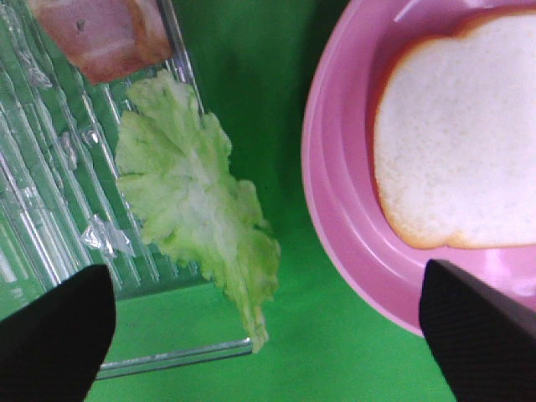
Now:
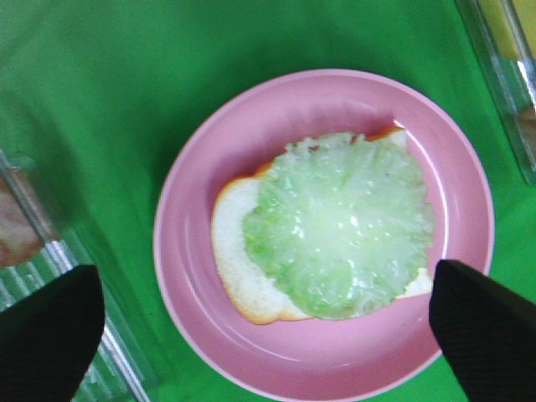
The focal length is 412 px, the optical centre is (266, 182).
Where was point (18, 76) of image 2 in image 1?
out of view
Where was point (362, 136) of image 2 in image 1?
out of view
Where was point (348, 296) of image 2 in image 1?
out of view
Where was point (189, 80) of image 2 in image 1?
out of view
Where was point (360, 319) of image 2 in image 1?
out of view
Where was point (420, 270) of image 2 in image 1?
out of view
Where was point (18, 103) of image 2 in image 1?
out of view
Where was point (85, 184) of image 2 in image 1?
out of view
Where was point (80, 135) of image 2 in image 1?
out of view
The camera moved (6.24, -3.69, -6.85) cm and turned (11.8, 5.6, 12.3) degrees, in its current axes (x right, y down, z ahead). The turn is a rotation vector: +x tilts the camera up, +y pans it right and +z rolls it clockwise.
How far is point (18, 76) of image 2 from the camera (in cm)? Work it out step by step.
Same point in image 1: out of view, so can't triangulate
Estimated depth ≈ 24.3 cm
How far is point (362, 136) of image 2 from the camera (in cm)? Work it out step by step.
Same point in image 1: out of view, so can't triangulate
Estimated depth ≈ 24.2 cm
